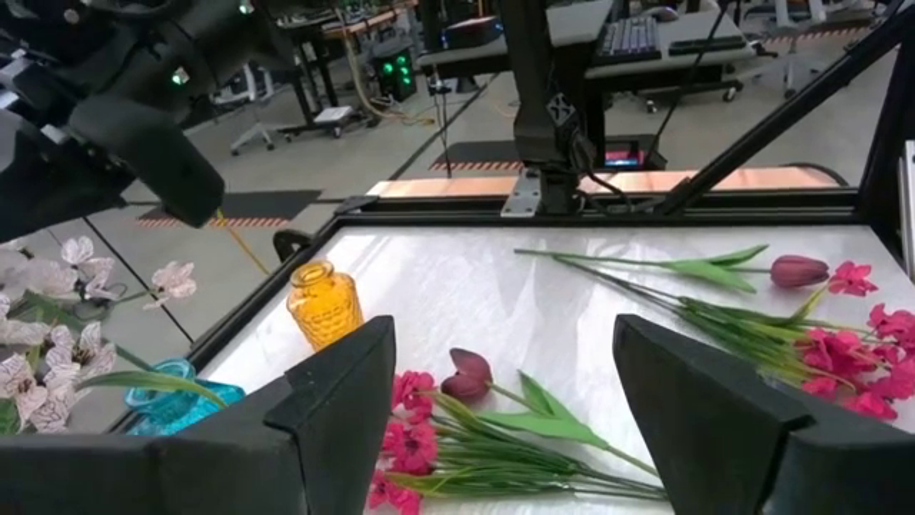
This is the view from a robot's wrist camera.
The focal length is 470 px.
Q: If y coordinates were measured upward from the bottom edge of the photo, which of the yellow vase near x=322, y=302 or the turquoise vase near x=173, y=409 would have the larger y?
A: The yellow vase
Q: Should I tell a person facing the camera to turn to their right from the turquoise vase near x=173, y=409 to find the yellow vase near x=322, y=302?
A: No
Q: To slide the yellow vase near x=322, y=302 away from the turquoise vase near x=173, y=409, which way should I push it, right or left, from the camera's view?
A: Right
